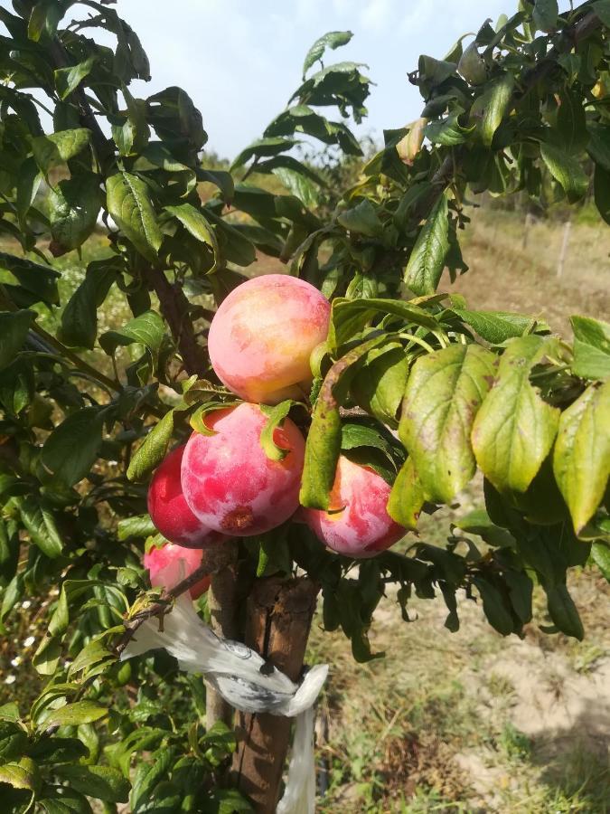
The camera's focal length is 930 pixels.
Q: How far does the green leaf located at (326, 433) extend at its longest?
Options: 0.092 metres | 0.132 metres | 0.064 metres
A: 0.064 metres
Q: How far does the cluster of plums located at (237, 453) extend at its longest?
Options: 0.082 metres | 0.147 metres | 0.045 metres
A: 0.147 metres
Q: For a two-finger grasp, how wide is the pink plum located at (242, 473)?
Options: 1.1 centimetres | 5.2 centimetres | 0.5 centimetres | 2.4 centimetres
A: 5.2 centimetres
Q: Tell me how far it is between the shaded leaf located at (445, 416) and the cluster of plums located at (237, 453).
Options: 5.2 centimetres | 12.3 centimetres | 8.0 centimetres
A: 12.3 centimetres
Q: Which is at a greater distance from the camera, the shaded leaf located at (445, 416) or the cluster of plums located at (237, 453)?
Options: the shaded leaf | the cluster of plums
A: the cluster of plums
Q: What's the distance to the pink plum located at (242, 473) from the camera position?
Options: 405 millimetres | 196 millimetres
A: 405 millimetres
